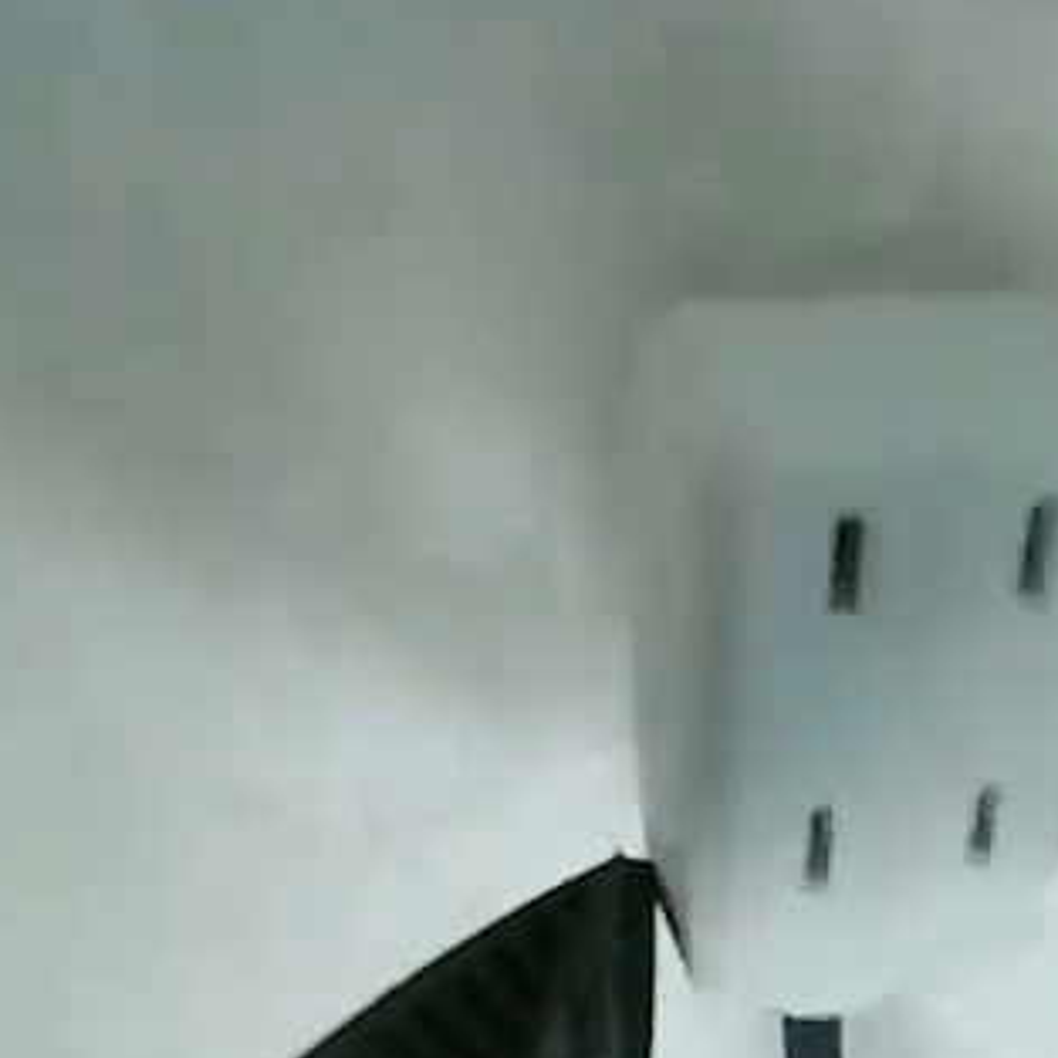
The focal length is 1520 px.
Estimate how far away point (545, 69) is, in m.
0.10
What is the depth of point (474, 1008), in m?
0.11
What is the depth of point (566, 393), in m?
0.11
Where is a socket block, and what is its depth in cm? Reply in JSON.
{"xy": [887, 657], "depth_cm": 10.4}
